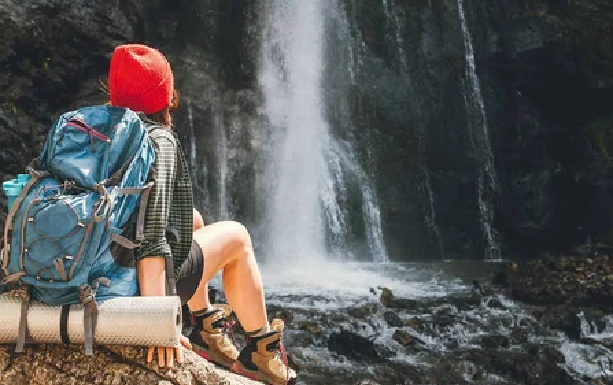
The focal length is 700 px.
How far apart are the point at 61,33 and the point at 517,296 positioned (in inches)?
379

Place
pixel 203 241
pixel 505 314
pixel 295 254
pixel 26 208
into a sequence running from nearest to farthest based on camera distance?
pixel 26 208, pixel 203 241, pixel 505 314, pixel 295 254

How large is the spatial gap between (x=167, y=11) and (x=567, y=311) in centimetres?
1079

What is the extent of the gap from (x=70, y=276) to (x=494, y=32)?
15.7 m

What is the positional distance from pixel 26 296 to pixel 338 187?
43.6 ft

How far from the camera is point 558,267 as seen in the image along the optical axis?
13.5 meters

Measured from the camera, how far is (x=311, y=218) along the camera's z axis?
51.4 ft

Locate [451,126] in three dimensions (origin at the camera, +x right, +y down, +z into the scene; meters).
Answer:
(3.55, -1.61, 17.17)

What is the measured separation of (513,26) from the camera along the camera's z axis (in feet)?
54.9

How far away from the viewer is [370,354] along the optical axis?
8.90 metres

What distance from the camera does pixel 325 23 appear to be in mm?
17112

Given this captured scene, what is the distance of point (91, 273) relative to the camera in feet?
9.79

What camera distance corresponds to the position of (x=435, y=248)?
16700 mm

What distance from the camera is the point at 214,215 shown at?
1478cm

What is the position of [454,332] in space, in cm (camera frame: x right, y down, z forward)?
(214, 202, 1011)

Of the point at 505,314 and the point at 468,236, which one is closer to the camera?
the point at 505,314

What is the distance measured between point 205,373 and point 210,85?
1300cm

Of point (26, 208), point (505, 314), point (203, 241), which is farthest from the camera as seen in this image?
point (505, 314)

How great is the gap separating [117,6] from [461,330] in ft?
30.8

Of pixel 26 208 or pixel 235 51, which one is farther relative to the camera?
pixel 235 51

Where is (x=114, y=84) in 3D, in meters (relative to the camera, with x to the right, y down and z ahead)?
(-0.90, -0.51, 3.27)

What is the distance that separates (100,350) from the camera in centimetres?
318

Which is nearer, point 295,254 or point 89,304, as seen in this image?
point 89,304
